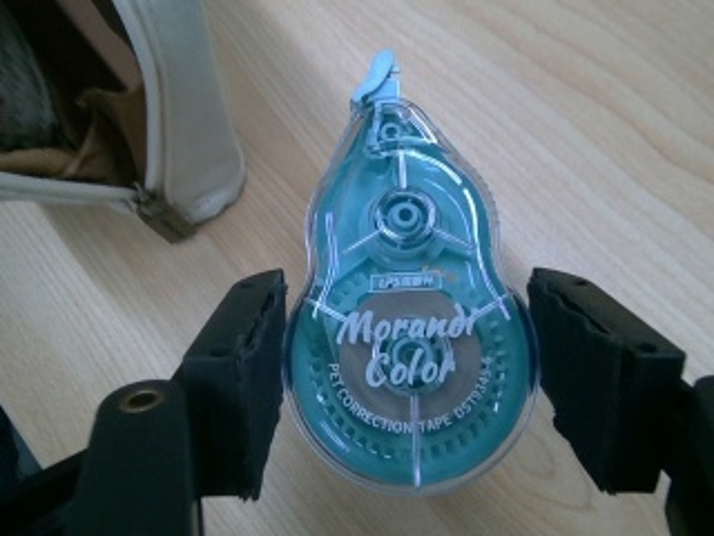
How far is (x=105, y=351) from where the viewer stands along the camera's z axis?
0.158 meters

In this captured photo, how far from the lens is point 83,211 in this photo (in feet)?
0.561

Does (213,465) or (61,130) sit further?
(61,130)

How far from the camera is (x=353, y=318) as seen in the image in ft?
0.278

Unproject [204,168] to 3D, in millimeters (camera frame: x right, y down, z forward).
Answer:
(-46, -30, 145)

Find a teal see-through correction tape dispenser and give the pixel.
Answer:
(400, 278)

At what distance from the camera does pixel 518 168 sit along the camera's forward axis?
17.5 centimetres

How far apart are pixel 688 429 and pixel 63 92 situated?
0.490 feet

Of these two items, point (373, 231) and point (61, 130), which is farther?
point (61, 130)

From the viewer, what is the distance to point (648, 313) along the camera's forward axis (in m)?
0.160

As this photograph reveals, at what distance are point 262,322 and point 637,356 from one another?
0.056m

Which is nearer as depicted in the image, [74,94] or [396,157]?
[396,157]

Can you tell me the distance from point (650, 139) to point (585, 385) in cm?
14.1

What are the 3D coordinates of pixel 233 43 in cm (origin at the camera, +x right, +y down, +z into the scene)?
(-4.8, -8.8, 19.0)

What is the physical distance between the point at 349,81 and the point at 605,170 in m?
0.101

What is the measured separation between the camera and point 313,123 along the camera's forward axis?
0.180 m

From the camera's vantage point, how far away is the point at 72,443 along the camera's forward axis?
0.493ft

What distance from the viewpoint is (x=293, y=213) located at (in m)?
0.170
